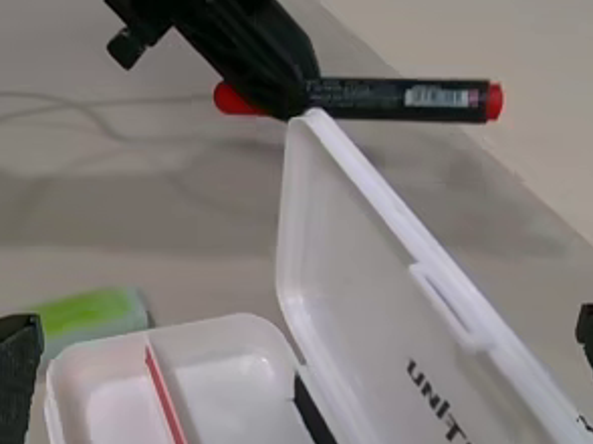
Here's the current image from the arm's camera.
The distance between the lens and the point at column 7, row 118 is 42.7 centimeters.
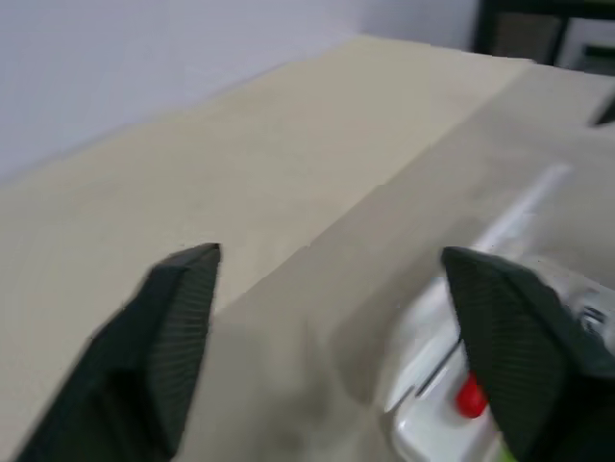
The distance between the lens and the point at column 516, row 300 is 7.0 centimeters.
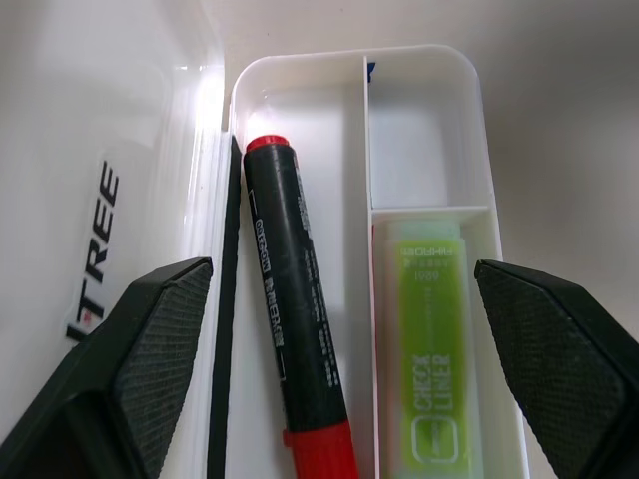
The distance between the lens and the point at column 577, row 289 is 7.2 centimeters.
